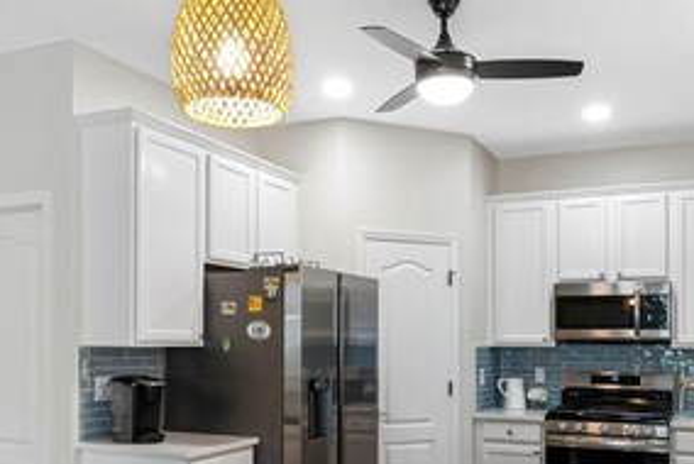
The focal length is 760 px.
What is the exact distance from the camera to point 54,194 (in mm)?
3767

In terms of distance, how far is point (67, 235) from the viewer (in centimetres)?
372

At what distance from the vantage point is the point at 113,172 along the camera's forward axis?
12.0 feet

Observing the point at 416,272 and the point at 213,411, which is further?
the point at 416,272

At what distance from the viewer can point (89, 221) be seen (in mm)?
3697

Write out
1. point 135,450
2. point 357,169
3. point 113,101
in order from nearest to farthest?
point 135,450 → point 113,101 → point 357,169

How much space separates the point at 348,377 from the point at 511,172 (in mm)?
2401

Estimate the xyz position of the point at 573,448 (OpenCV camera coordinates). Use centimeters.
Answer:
(144, 138, 463)

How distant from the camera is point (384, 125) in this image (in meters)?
4.97

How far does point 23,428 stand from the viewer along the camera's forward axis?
148 inches

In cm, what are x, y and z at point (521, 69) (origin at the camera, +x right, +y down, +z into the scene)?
(68, -62, 302)

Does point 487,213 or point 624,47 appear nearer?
point 624,47

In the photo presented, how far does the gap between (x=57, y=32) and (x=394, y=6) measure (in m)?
1.60

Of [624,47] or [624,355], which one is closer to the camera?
[624,47]

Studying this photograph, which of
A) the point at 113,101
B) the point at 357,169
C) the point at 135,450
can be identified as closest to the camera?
the point at 135,450

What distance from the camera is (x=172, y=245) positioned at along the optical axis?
3756mm

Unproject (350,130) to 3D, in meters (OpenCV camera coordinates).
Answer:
(0.03, -0.62, 4.89)

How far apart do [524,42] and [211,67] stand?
245cm

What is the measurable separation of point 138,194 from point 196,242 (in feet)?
1.48

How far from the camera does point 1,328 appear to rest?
391 cm

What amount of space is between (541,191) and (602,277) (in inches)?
31.7

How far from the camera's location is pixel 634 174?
5.30 m

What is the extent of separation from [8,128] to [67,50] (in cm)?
51
